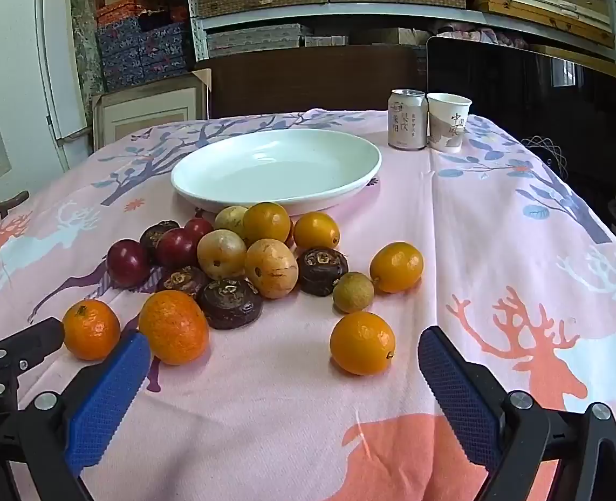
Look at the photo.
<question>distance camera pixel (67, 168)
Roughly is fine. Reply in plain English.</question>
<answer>Looks like 127 cm.</answer>
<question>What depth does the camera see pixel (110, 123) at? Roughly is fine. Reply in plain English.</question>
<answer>I'd say 130 cm.</answer>
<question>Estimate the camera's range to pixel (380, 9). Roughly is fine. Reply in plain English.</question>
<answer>The depth is 100 cm.</answer>
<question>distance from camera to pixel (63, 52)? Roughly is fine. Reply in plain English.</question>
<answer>Pixel (63, 52) sits about 104 cm away.</answer>
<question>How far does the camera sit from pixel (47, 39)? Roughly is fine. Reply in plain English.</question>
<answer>About 91 cm from the camera.</answer>
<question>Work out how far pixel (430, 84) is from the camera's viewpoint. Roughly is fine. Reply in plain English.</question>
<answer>I'd estimate 103 cm.</answer>
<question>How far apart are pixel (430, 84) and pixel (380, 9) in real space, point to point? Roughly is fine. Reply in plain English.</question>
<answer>I'd say 35 cm.</answer>
